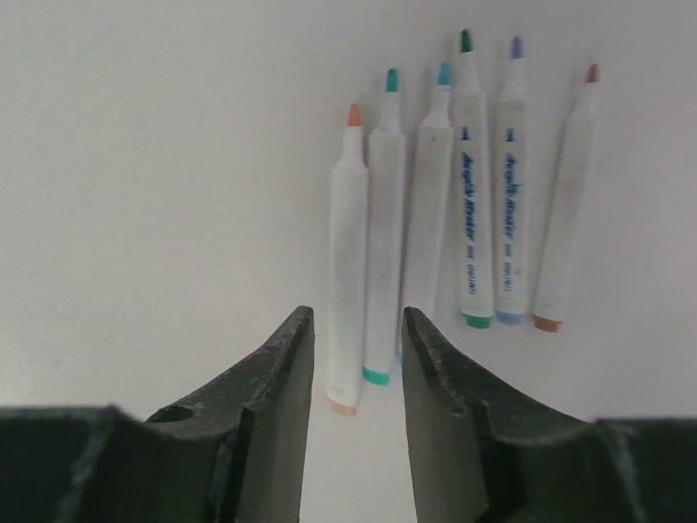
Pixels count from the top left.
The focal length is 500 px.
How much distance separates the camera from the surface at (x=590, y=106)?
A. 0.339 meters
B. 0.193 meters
B. 0.193 meters

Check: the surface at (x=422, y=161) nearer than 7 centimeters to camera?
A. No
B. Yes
A. No

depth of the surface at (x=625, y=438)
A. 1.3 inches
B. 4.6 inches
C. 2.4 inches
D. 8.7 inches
A. 1.3 inches

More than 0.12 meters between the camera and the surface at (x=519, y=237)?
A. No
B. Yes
B. Yes

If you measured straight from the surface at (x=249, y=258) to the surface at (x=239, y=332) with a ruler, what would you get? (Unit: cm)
2.6 centimeters.

